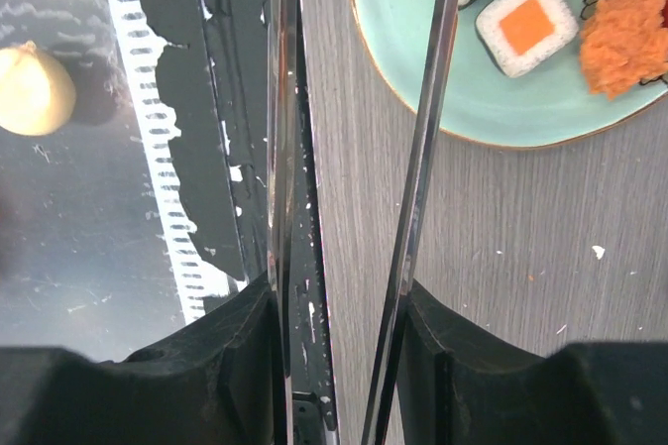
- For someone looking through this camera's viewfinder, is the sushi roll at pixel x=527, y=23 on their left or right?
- right
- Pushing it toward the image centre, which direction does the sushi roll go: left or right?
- left
